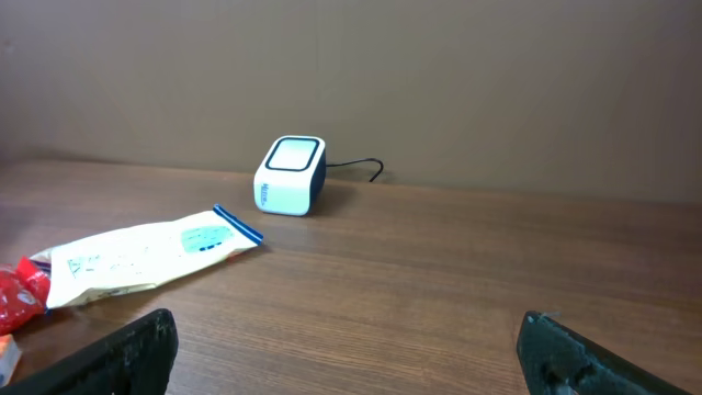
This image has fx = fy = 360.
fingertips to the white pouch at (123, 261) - 369 millimeters
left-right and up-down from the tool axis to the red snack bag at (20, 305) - left: 311 millimeters / down: 161 millimeters
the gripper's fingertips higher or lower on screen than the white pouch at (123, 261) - lower
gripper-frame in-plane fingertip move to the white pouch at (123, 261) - left: 240 millimeters / down: 147 millimeters
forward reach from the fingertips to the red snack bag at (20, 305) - 187 millimeters
